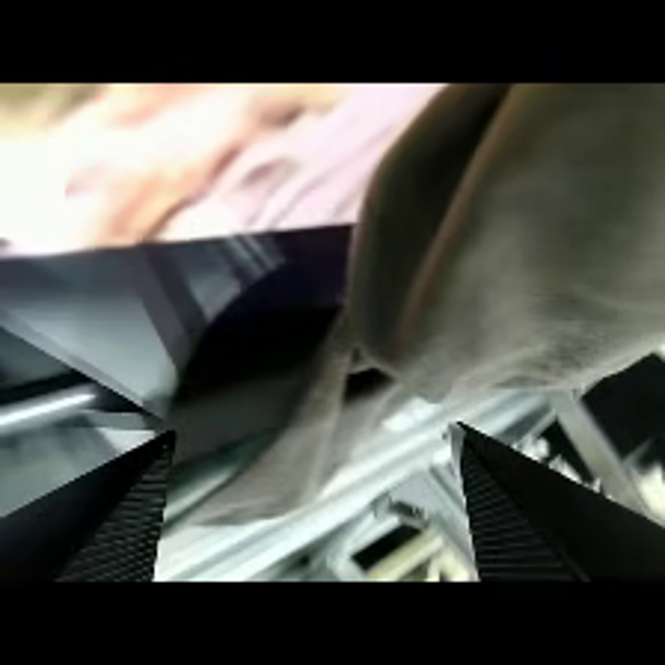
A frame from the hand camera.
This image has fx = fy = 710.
What's the distance from my viewpoint to the spot at (295,411)?
A) 20.2in
B) 4.7in
C) 9.7in
C
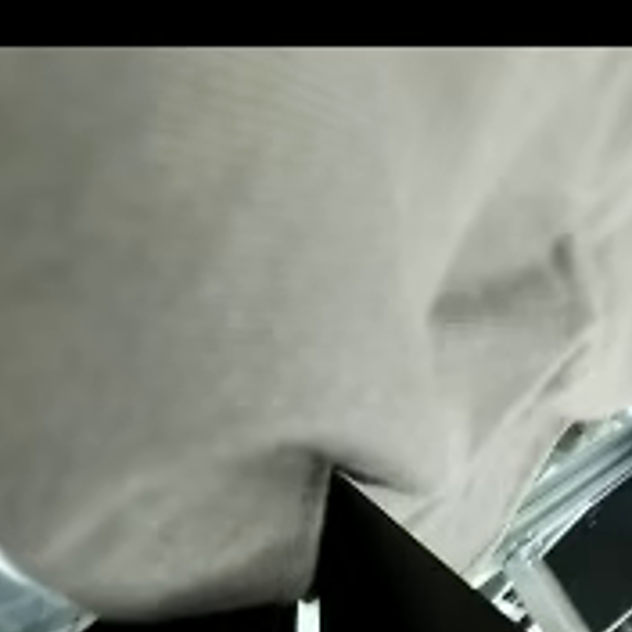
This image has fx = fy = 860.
What's the distance from my viewpoint to the spot at (529,605)?
A) 34.8in
B) 62.4in
C) 19.4in
C
